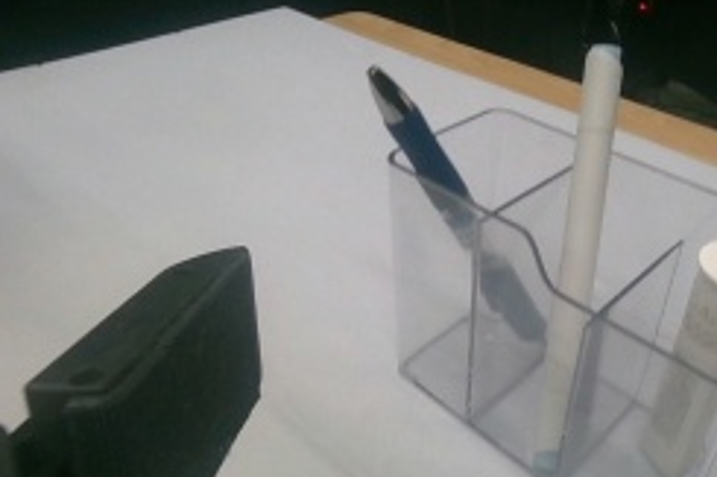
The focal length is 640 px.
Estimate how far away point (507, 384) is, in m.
0.22
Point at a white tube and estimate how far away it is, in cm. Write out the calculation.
Location: (604, 71)
Edges: (547, 472), (608, 46)
Size in the image = √((608 - 547)² + (472 - 46)²) = 430 px
True size ≈ 14.5 cm
Depth = focal length × true size / size in the image = 640 × 14.5 / 430 = 21.6 cm
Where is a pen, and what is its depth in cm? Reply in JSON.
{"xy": [408, 124], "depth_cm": 20.3}
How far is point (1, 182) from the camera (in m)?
0.38
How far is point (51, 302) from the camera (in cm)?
29.8
